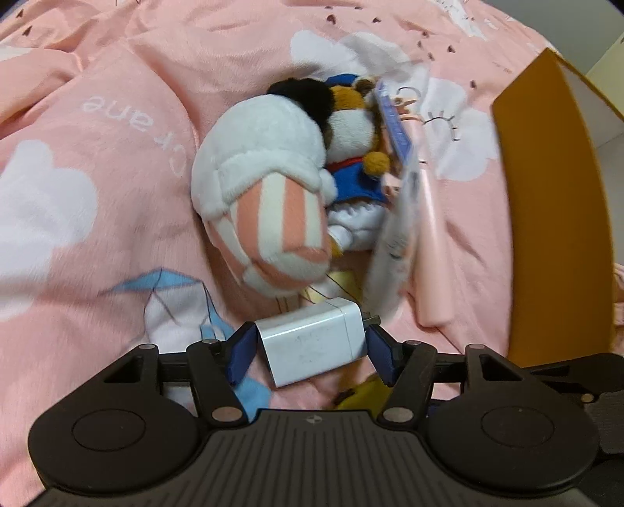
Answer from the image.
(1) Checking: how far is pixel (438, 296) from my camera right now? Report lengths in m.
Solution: 0.190m
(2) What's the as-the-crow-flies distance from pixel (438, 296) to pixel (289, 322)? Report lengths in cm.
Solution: 11.1cm
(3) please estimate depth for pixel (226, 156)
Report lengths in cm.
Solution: 12.8cm
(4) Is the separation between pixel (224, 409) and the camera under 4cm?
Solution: No
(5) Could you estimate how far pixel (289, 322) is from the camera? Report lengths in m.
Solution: 0.139m
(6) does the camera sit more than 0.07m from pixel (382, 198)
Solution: Yes
